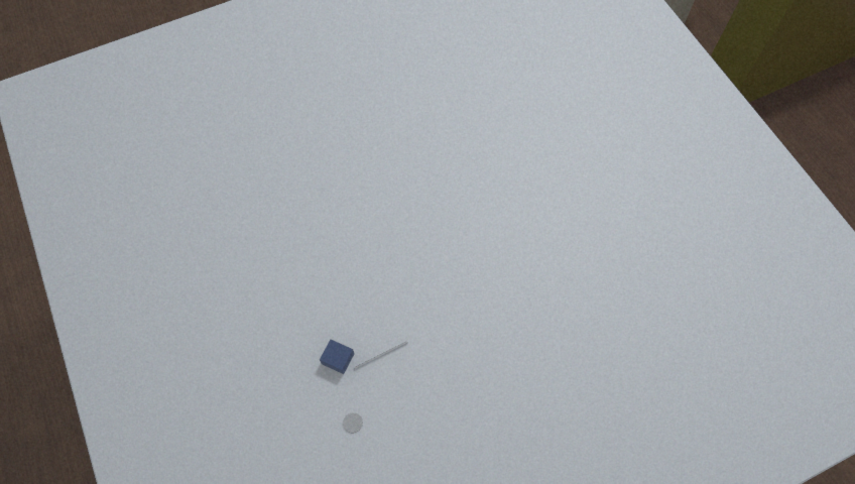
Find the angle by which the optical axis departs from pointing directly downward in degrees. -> 26
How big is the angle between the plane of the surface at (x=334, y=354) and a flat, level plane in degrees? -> 0
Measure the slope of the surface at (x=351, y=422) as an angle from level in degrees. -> 0
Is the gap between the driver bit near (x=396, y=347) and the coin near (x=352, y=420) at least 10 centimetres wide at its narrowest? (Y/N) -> N.
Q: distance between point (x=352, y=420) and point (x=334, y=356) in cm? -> 8
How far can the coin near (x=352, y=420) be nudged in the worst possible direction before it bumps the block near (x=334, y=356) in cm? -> 5
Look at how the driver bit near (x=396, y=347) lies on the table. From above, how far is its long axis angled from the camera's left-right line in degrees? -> 28
